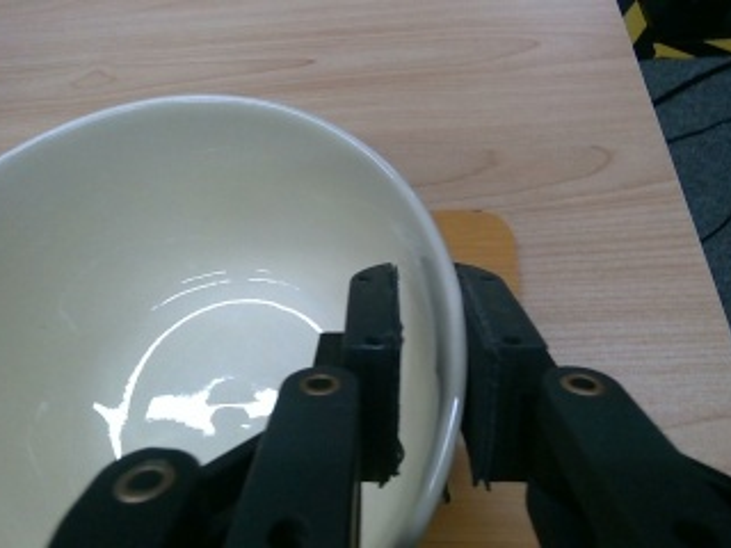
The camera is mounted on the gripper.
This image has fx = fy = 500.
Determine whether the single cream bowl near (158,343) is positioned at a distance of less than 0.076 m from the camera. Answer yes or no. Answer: No.
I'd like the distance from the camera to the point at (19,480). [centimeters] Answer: 10.0 cm.
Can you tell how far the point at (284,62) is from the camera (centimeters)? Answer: Looks like 22.2 cm.
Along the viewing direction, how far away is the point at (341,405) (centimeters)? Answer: About 6.3 cm.
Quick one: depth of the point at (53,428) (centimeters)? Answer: Its depth is about 11.5 cm.
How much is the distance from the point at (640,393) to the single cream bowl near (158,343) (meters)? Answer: It's about 0.141 m.
